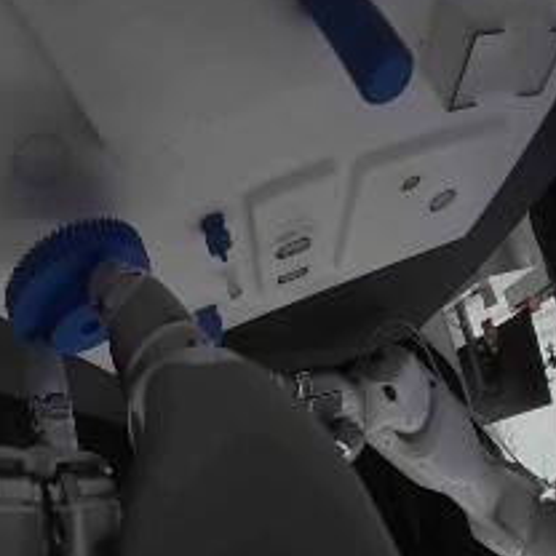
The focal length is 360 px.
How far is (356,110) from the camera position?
0.597 feet

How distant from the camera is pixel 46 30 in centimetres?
7.9

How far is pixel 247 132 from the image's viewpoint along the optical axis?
165mm

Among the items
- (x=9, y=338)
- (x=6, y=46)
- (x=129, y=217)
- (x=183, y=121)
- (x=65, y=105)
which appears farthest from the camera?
(x=9, y=338)

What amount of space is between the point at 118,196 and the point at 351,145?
0.12 metres

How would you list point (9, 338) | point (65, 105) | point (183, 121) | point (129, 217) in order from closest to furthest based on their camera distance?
point (65, 105), point (183, 121), point (129, 217), point (9, 338)

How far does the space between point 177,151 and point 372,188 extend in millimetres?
128

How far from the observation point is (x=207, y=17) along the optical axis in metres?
0.10

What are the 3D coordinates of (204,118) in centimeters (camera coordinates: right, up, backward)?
(-2.5, 5.0, -13.7)

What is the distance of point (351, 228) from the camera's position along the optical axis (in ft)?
0.86

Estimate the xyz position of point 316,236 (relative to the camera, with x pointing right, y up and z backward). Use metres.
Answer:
(0.027, 0.023, -0.254)

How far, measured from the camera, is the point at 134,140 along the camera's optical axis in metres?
0.13

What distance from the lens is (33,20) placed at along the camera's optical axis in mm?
75

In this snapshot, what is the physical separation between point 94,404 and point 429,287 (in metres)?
0.46

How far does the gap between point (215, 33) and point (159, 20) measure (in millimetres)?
18

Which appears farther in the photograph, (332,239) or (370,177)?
(332,239)

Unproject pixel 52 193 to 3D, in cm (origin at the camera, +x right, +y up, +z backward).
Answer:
(-9.2, 3.4, -13.4)

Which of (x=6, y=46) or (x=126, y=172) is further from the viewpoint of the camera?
(x=126, y=172)

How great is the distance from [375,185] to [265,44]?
0.424 feet

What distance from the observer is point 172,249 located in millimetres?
209

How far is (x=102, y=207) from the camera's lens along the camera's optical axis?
0.512 feet

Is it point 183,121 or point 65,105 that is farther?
point 183,121

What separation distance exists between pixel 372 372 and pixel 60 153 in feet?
1.35
